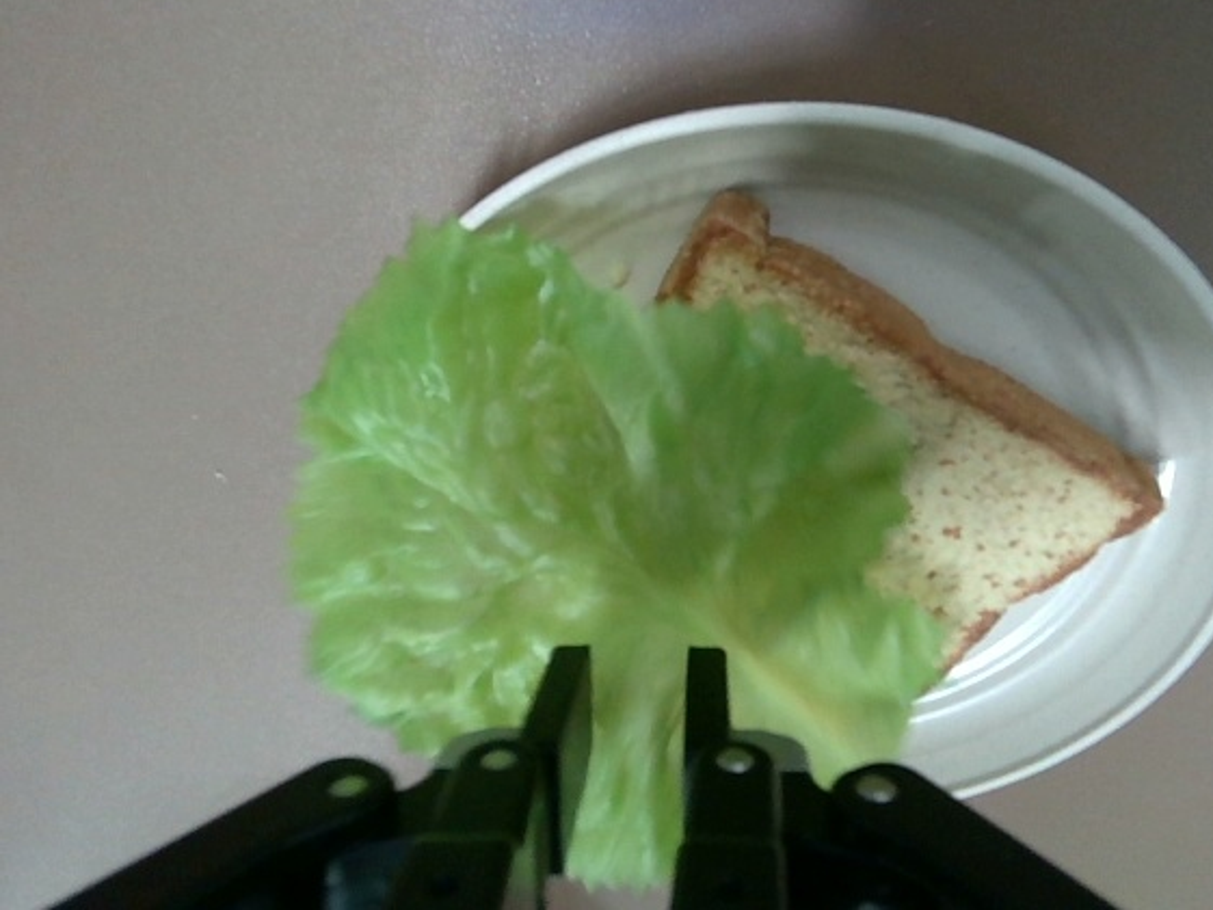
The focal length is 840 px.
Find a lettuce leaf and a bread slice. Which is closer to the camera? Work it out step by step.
Lettuce leaf: pixel (550, 465), depth: about 14.4 cm
Bread slice: pixel (1021, 489), depth: about 18.1 cm
Depths: 14.4 < 18.1
Answer: lettuce leaf
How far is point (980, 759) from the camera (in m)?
0.229
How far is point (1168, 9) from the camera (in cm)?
14.7
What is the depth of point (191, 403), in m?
0.217
